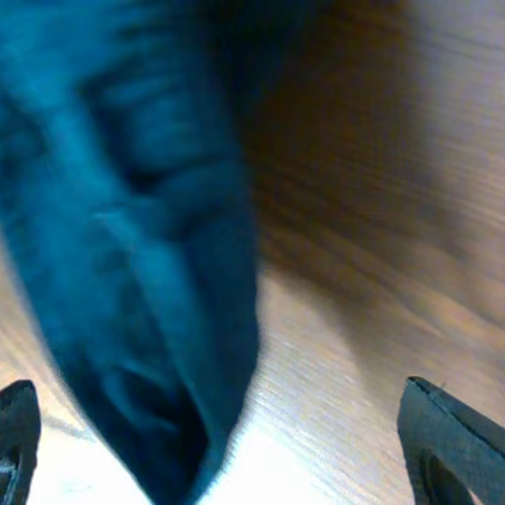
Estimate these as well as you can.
Q: To point the jaws dead-on at the cloth located at column 82, row 97, how much should they move horizontally and vertically in the end effector's frame?
A. right by 0.04 meters; up by 0.06 meters
B. left by 0.04 meters; down by 0.06 meters
C. left by 0.04 meters; up by 0.06 meters
D. right by 0.04 meters; down by 0.06 meters
A: C
Q: What distance along the pointing axis separates the jaws from the cloth located at column 82, row 97?
A. 0.06 meters
B. 0.04 meters
A: A
